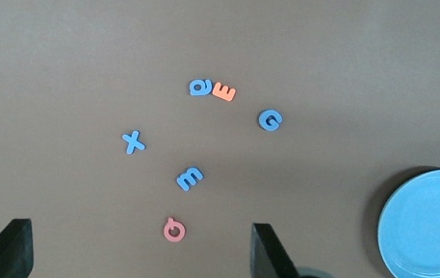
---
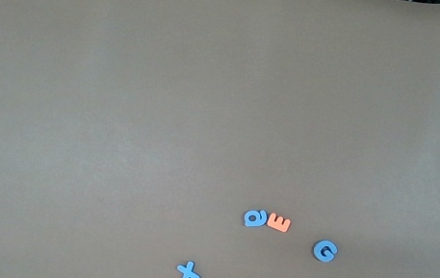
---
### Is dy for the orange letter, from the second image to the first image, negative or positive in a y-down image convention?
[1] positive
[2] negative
[2] negative

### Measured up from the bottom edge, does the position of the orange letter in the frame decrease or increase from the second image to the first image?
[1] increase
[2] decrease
[1] increase

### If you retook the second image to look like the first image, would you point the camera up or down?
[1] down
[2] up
[1] down

